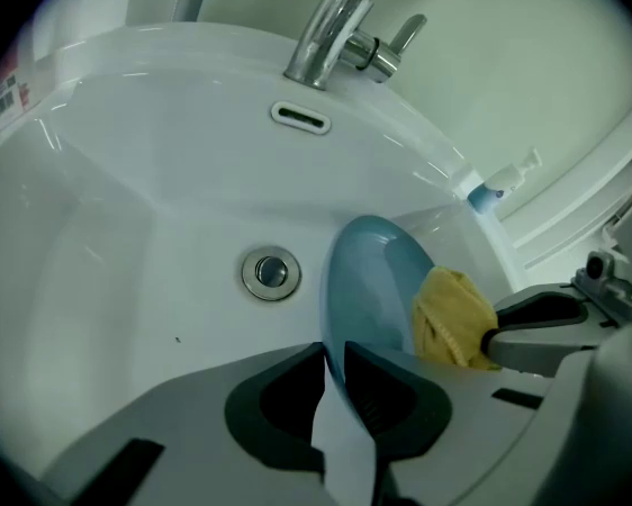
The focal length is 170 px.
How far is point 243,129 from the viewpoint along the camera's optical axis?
12.9 cm

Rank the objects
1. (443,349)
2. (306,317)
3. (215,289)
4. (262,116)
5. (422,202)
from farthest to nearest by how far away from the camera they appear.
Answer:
1. (422,202)
2. (306,317)
3. (215,289)
4. (262,116)
5. (443,349)

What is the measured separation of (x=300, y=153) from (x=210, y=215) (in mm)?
116

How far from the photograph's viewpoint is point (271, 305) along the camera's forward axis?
0.164 m

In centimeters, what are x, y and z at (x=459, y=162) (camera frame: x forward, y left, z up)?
(26.8, -30.2, 20.0)

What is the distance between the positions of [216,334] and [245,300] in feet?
0.134

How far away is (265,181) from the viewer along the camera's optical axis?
0.555 ft

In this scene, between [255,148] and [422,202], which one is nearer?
[255,148]

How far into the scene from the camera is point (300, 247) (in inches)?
8.06

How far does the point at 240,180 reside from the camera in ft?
0.532

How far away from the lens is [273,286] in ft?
0.568

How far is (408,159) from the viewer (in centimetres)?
17.4

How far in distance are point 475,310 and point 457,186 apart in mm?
325

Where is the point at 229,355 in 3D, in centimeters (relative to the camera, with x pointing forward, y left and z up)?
(12.8, 7.7, -8.9)

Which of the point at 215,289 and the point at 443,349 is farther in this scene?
the point at 215,289

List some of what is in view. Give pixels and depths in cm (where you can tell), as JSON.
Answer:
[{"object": "metal drain", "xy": [270, 272], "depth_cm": 17.8}, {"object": "white ceramic sink", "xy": [140, 238]}, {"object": "round blue plate", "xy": [372, 279]}]

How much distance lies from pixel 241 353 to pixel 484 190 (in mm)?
447

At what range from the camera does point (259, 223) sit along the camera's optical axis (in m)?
0.191
